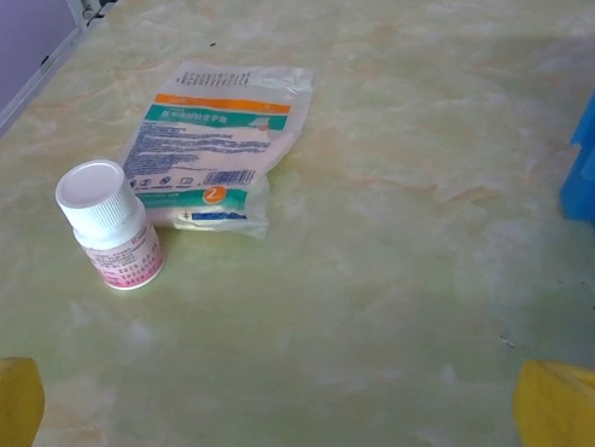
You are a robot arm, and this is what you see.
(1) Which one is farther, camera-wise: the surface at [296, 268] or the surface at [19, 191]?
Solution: the surface at [19, 191]
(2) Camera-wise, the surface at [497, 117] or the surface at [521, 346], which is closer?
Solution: the surface at [521, 346]
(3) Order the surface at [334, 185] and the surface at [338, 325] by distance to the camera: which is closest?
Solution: the surface at [338, 325]
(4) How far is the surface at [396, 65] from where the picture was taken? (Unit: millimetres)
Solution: 294 millimeters
